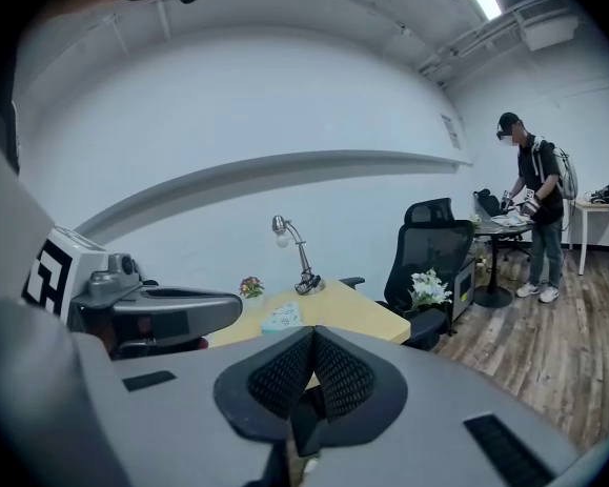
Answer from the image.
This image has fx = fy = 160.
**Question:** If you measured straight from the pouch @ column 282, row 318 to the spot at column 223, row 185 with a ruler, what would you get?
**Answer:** 87.2 cm.

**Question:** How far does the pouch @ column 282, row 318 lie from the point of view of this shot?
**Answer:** 47.2 cm.

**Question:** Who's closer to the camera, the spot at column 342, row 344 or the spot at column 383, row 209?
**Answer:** The spot at column 342, row 344.

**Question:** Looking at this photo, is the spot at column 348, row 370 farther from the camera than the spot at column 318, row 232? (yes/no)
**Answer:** No.

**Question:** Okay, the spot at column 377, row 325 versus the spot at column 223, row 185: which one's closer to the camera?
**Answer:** The spot at column 377, row 325.

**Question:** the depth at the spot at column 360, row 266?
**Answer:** 120.2 cm.

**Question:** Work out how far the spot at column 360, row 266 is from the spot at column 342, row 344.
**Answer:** 120.7 cm.

